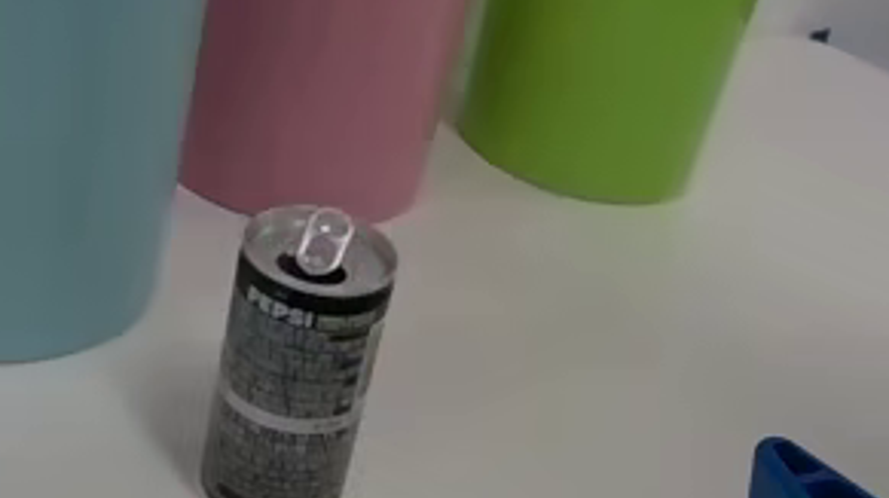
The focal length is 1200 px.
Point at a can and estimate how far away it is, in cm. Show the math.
Position in the image: (303, 319)
Endpoints: (223, 354), (366, 382)
Apparent size = √((366 − 223)² + (382 − 354)²) = 146 px
Real size ≈ 4.9 cm
Distance from the camera = focal length × real size / apparent size = 1200 × 4.9 / 146 = 40.3 cm
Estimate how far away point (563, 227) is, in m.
0.676
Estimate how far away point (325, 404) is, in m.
0.396
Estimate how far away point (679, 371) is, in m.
0.559
